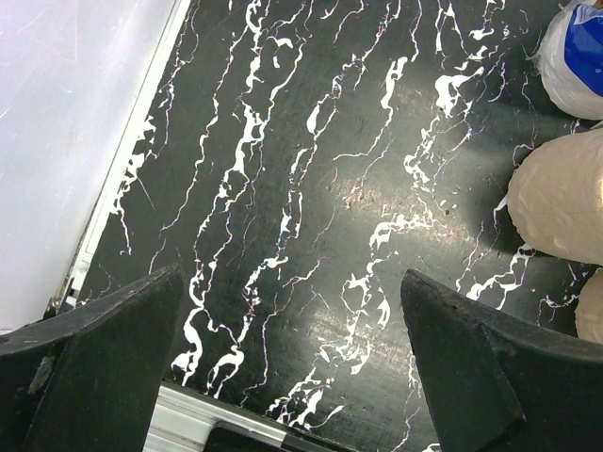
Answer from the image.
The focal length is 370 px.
Q1. Nudging the gripped tan roll at (553, 198) so it sits nearer the image's vertical centre line means moving it which way, right or left?
A1. Left

Q2. If the image were mistakenly rotated 180 degrees, which side of centre would the white roll at (568, 91) land on, right or left?
A2. Left

Q3. With y measured upward from the image's bottom edge, which of the gripped tan roll at (553, 198) or the plastic-wrapped roll at (570, 52) comes first when sorting by y ascending?
A3. The gripped tan roll

